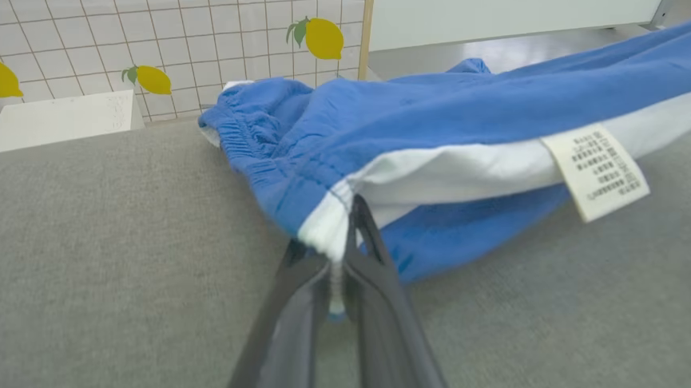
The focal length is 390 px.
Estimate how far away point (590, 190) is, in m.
0.120
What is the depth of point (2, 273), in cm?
17.7
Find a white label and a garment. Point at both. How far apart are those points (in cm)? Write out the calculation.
White label: pixel (604, 178), depth ≈ 12.1 cm
Garment: pixel (643, 84), depth ≈ 13.9 cm
Gap across the image ≈ 4.5 cm
Depth gap = 13.9 − 12.1 = 1.8 cm
Distance = √(gap across the image² + depth gap²) = √(4.5² + 1.8²) = 4.8 cm
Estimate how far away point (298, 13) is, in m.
0.746
